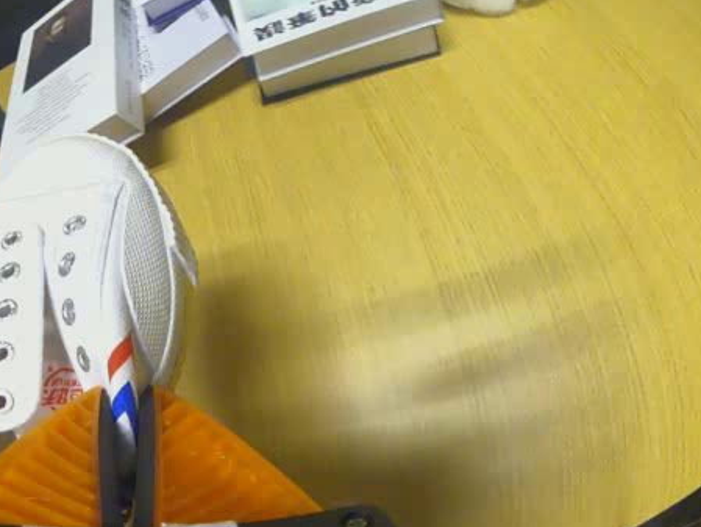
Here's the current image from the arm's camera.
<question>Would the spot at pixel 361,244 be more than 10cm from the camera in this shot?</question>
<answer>Yes.</answer>
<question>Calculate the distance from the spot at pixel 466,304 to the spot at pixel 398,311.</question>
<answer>4.4cm.</answer>
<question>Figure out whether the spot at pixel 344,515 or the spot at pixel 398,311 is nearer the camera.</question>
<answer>The spot at pixel 344,515.</answer>
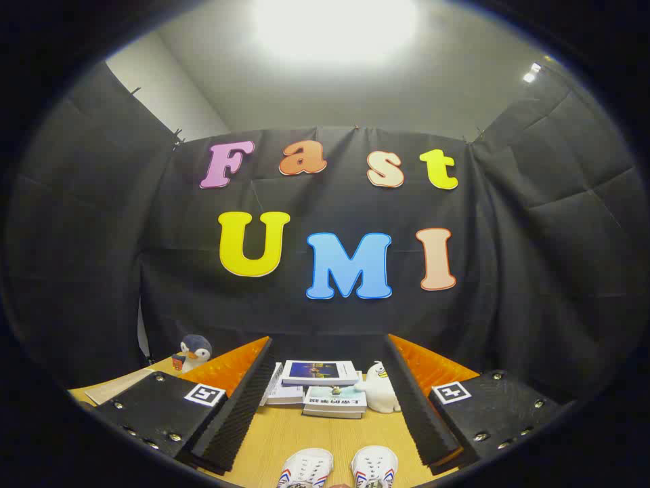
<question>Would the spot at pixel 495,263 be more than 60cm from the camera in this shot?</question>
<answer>Yes.</answer>
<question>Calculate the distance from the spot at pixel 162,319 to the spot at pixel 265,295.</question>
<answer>61.8cm.</answer>
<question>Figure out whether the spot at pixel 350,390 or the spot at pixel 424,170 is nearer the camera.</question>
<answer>The spot at pixel 350,390.</answer>
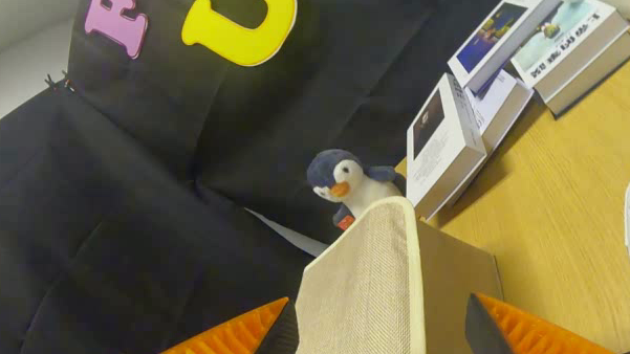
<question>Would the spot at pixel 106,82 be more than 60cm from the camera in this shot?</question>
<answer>Yes.</answer>
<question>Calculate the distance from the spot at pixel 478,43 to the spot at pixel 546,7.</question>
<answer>15.8cm.</answer>
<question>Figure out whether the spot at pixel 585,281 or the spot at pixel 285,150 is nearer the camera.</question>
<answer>The spot at pixel 585,281.</answer>
